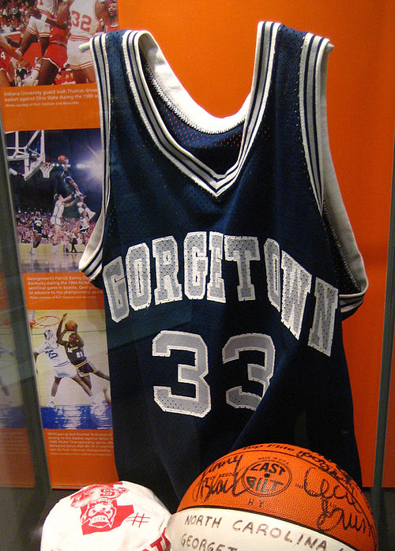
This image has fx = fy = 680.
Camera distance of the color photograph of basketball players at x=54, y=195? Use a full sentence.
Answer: In this image, the depth of the color photograph of basketball players at x=54, y=195 is roughly 1.079 metres.
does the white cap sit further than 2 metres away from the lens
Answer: no
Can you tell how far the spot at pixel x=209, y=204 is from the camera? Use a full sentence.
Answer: In this image, the depth of the spot at pixel x=209, y=204 is roughly 0.917 metres.
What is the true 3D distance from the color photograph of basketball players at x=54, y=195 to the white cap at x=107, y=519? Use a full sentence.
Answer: Taking depth into account, the color photograph of basketball players at x=54, y=195 and the white cap at x=107, y=519 are 0.499 metres apart.
